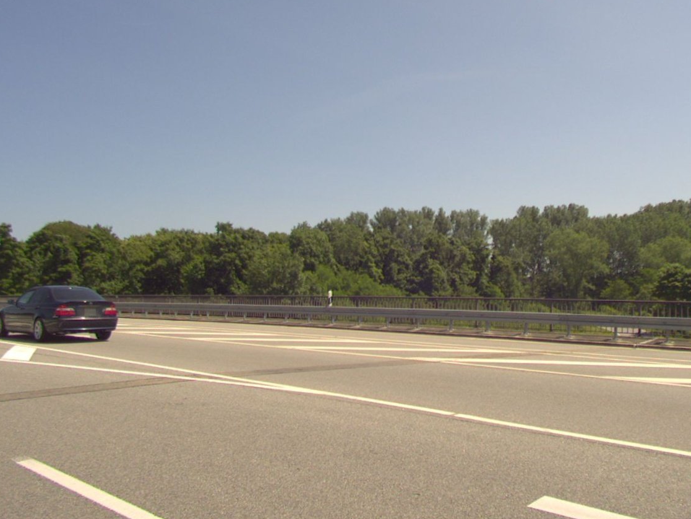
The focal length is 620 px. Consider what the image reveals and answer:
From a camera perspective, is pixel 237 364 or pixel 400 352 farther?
pixel 400 352

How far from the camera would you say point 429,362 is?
1156 cm

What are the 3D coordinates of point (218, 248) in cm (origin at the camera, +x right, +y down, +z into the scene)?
(-1321, -115, 6595)

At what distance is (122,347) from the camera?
1549 cm

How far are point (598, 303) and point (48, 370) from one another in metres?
14.0

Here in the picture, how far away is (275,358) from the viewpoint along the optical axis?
41.3ft

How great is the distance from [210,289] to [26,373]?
57973 mm

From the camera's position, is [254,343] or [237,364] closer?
[237,364]

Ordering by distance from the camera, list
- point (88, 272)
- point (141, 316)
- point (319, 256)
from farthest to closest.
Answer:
1. point (88, 272)
2. point (319, 256)
3. point (141, 316)

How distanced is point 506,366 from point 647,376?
2363 millimetres

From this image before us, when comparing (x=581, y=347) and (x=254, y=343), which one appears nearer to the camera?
(x=581, y=347)

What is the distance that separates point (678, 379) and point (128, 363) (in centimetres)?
948

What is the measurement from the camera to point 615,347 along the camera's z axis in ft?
50.3

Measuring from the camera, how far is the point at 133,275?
76.0 metres

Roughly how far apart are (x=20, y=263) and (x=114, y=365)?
64301 millimetres

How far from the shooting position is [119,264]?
257 ft

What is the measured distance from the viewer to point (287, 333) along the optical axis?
2100cm

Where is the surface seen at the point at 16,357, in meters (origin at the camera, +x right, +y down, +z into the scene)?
(-6.58, 1.91, 12.97)

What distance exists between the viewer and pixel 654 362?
11.6m

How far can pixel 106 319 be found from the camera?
14741 mm

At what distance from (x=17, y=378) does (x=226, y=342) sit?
7096mm

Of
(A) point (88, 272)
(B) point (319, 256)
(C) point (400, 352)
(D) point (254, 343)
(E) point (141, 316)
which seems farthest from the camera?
(A) point (88, 272)

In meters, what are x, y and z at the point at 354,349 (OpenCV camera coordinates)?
(0.23, 2.09, 14.71)
